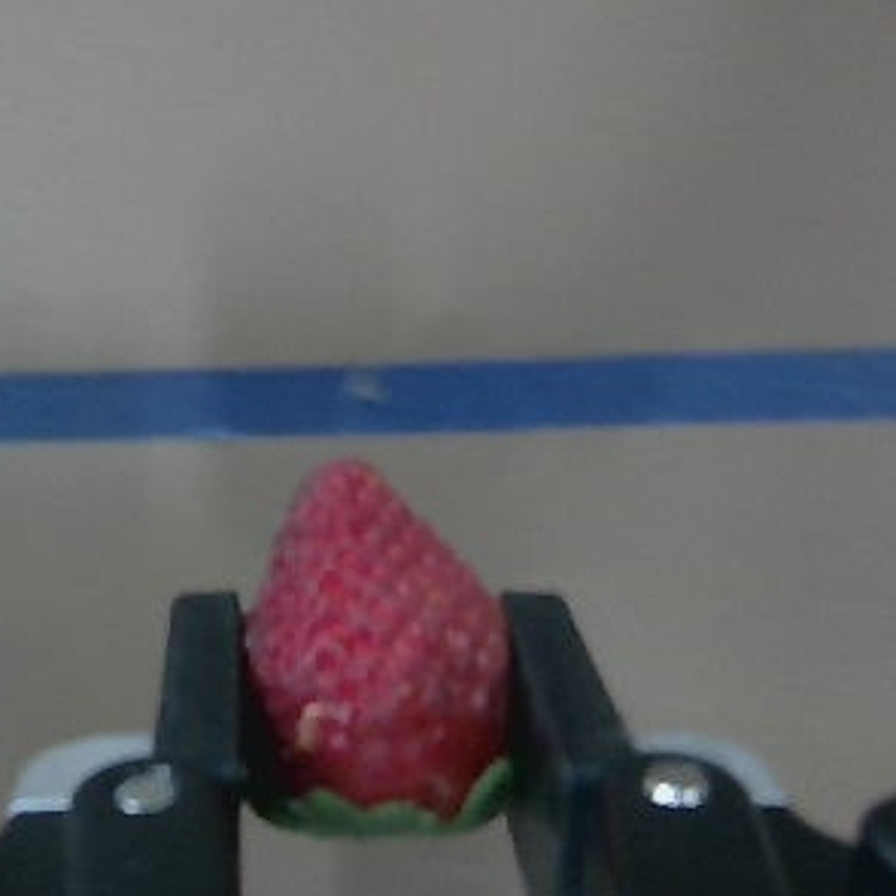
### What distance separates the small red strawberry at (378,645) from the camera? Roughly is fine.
It's about 13 cm away.

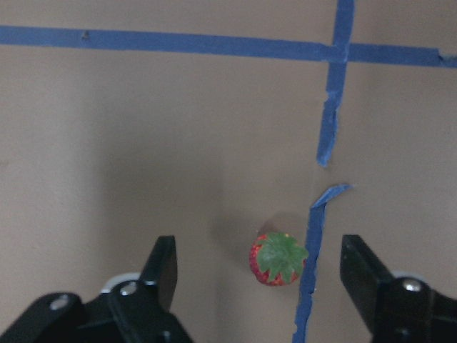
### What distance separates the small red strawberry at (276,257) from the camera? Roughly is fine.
It's about 18 cm away.

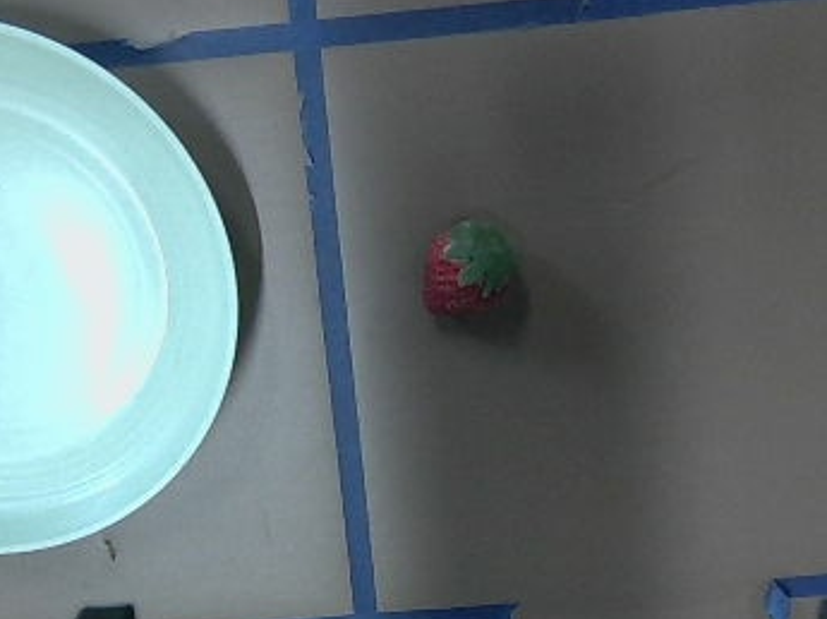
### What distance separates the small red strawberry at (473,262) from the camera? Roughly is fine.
It's about 39 cm away.

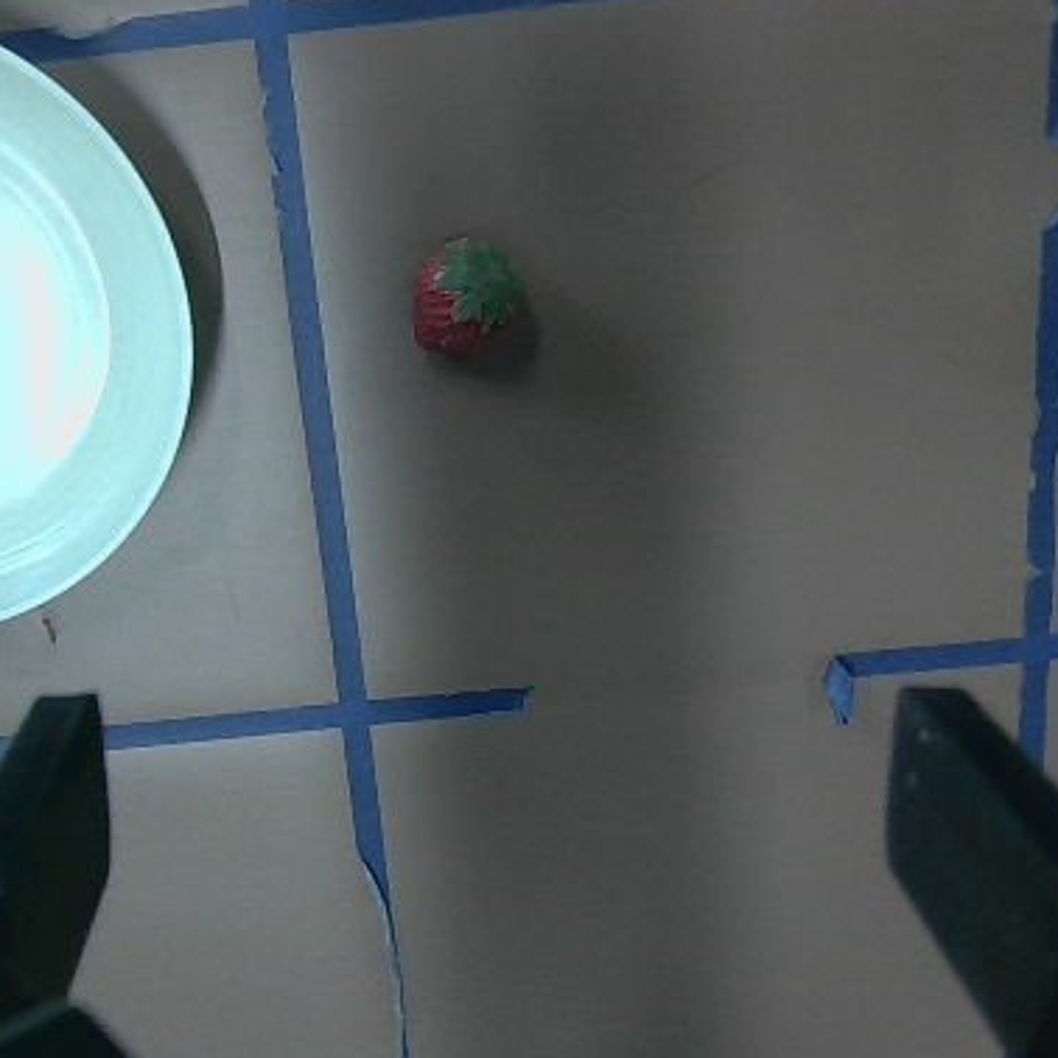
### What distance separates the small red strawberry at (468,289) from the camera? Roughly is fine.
It's about 39 cm away.

